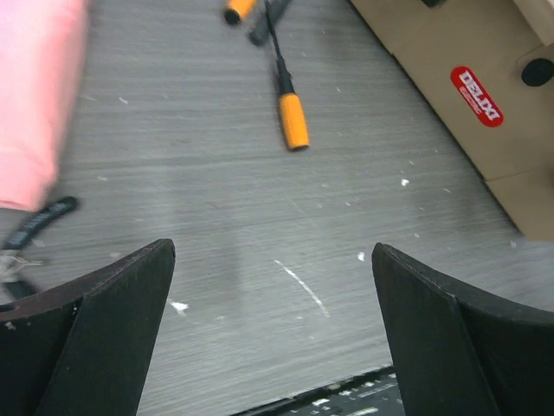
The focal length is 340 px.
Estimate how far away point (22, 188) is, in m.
0.233
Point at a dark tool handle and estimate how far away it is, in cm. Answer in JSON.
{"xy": [29, 229], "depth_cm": 25.2}
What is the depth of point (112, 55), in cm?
30.2
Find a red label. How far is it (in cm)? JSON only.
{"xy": [466, 82], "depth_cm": 35.6}
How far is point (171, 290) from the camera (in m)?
0.290
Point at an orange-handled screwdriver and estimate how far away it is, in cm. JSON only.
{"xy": [293, 119], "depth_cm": 33.3}
